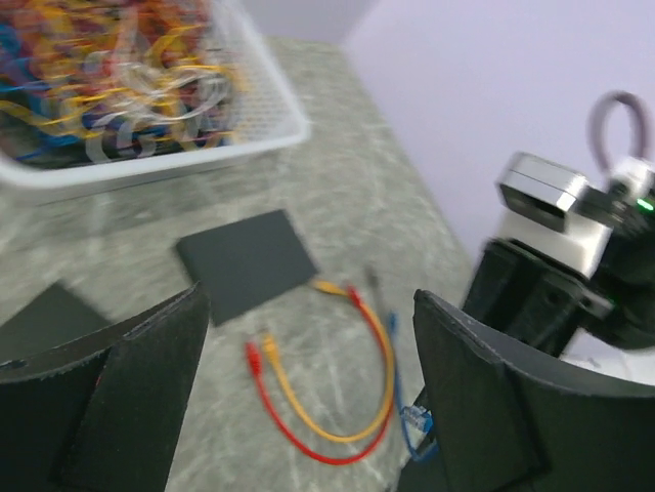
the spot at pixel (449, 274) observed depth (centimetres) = 77.5
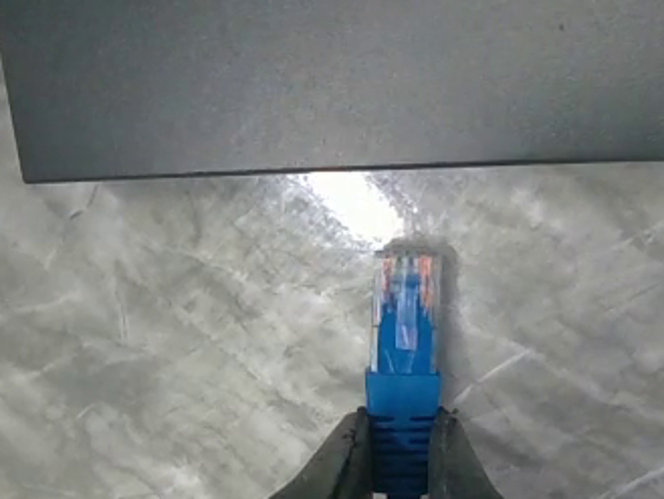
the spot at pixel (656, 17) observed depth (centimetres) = 10.4
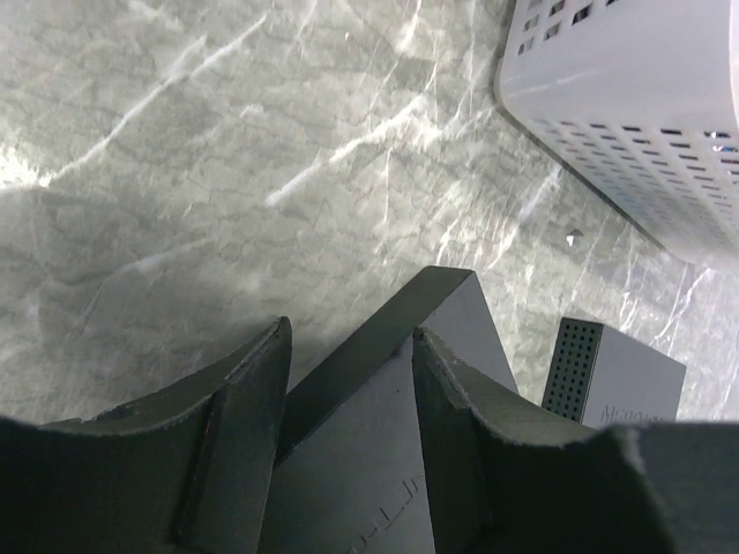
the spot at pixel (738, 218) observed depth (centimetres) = 21.2
